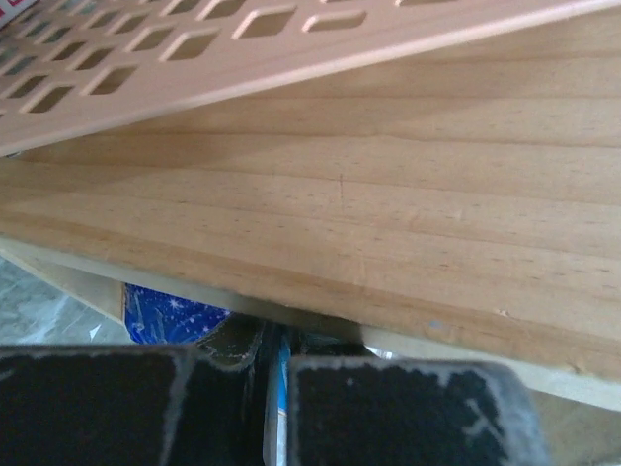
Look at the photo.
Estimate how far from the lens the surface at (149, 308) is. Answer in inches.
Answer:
Its depth is about 7 in.
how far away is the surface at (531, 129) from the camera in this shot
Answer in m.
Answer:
About 0.08 m from the camera.
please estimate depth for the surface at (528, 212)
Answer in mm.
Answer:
About 72 mm from the camera.
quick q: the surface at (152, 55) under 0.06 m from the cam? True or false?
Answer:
False
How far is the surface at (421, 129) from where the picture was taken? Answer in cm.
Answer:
9 cm, roughly.
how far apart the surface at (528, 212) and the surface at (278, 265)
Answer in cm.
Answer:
Around 5 cm.
